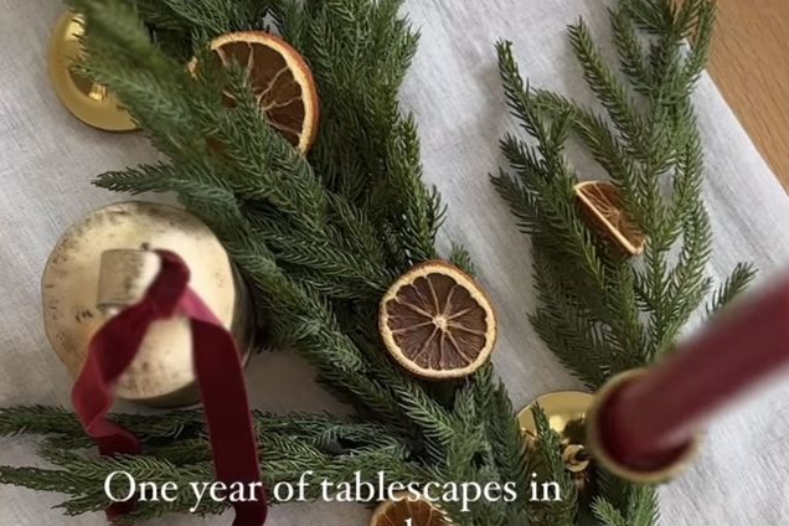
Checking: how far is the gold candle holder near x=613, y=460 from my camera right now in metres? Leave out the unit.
0.513
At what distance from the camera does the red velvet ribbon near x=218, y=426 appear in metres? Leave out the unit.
0.750
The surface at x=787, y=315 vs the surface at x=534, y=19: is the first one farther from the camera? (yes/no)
no
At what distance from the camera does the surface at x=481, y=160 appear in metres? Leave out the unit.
0.934
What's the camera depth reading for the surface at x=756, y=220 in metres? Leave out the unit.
0.928
